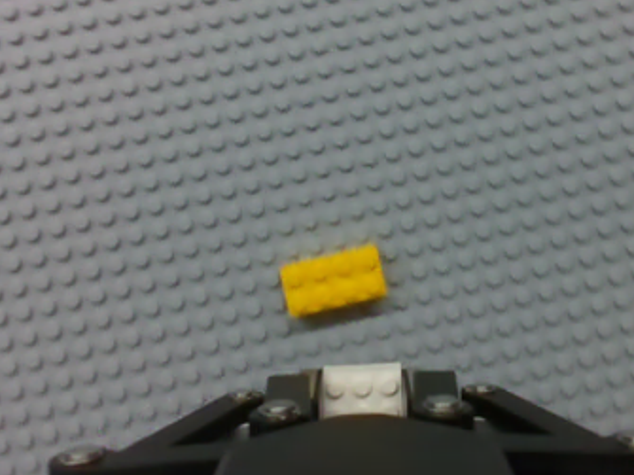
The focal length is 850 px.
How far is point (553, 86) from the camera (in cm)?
28.7
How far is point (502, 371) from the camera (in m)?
0.283
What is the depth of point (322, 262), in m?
0.275
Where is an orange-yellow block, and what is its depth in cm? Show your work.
Location: (334, 281)
Edges: (284, 293), (383, 269)
Apparent span = sqrt((383 - 284)^2 + (293 - 269)^2) = 102 px
Actual span: about 3.3 cm
Depth = focal length * actual span / apparent span = 850 * 3.3 / 102 = 27.5 cm
